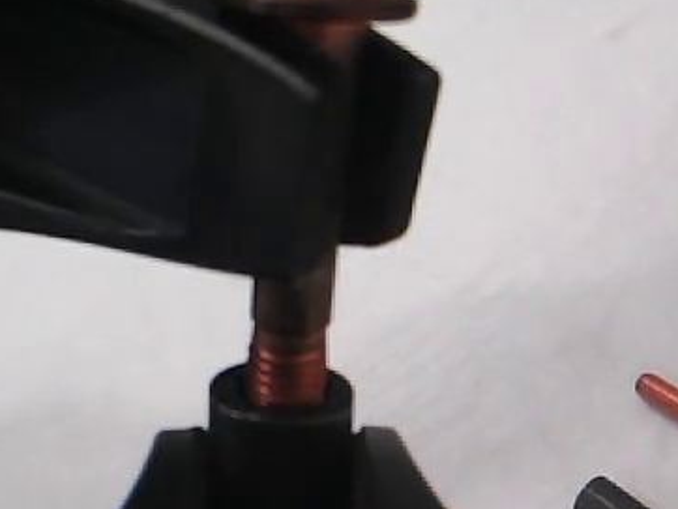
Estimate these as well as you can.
**Estimate the camera's range to the spot at <444, 433>. I need it in mm. A rough figure will do. Leave out the unit.**
369

**Where along the depth axis is the spot at <459, 15>, counting from the camera in mm? A rough figure will do. Leave out the unit.**
517

**Give me the range from the camera to the spot at <663, 30>. I need it in mm. A rough figure will do. Leave out the unit.**
444

**Tell me how far into the scene the spot at <431, 436> sits, measured from the camera. I need it in mm. A rough figure will do. Leave out the unit.**
370

**Calculate the distance from the spot at <663, 30> to the spot at <459, 15>. I need it in mm. A rough figure will do. Leave out the unit.**
115

**For this image, determine the depth of the spot at <559, 62>. I need it in mm. A rough figure will do. Leave out the unit.**
463

**Is the spot at <309, 487> or is the spot at <15, 319> the farther one from the camera?**
spot at <15, 319>

